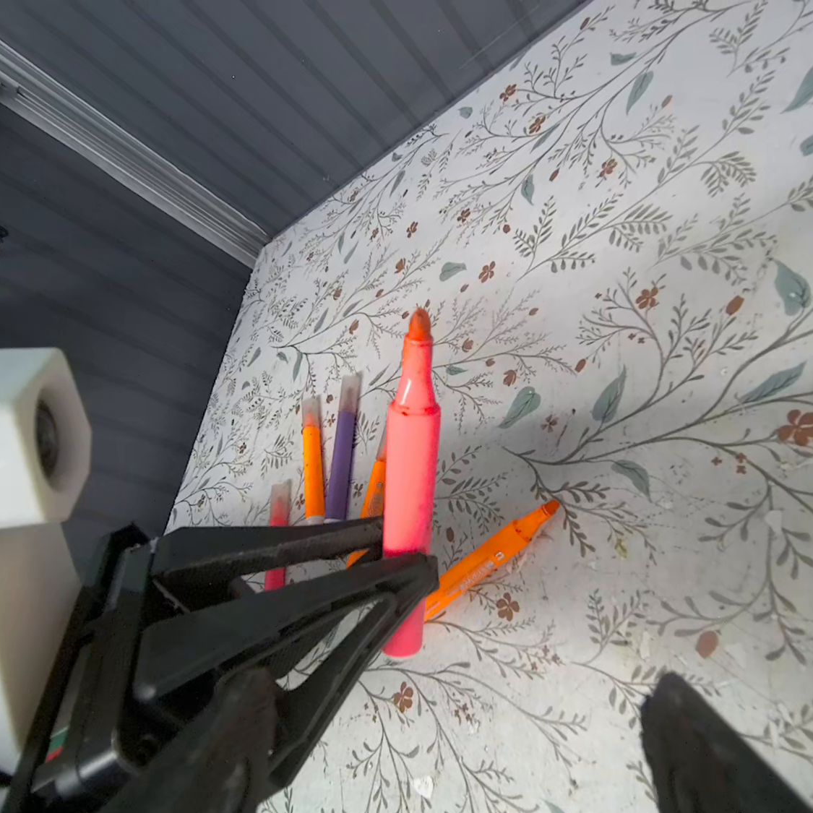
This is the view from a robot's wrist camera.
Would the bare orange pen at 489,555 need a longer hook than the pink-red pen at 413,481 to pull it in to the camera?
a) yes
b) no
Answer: a) yes
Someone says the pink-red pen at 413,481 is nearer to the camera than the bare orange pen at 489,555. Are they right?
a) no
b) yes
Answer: b) yes
